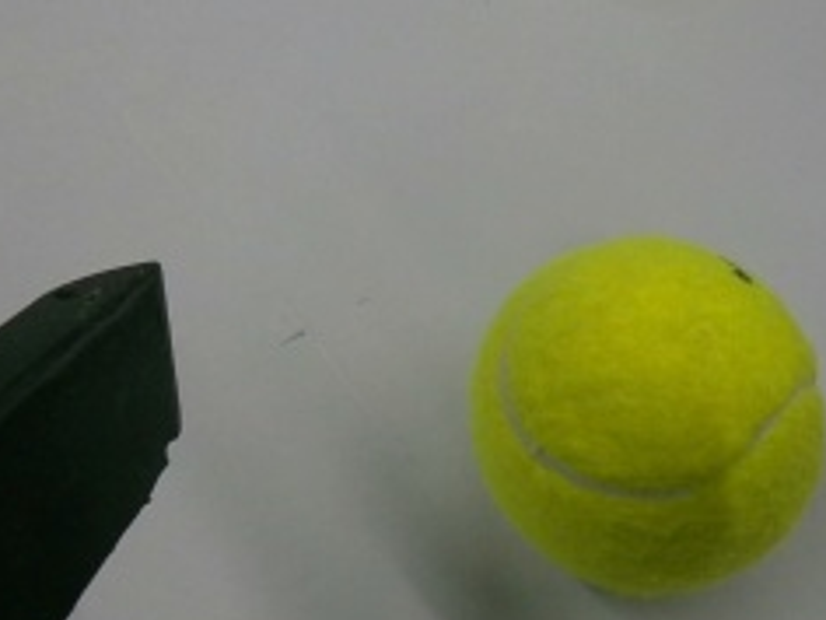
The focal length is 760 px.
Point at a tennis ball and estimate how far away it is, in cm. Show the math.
Pixel: (645, 408)
Endpoints: (567, 254), (727, 574)
Size in pixels = √((727 − 567)² + (574 − 254)²) = 358 px
True size ≈ 5.9 cm
Distance = focal length × true size / size in pixels = 760 × 5.9 / 358 = 12.5 cm
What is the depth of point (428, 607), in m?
0.156
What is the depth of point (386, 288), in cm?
19.5
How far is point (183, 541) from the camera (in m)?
0.161
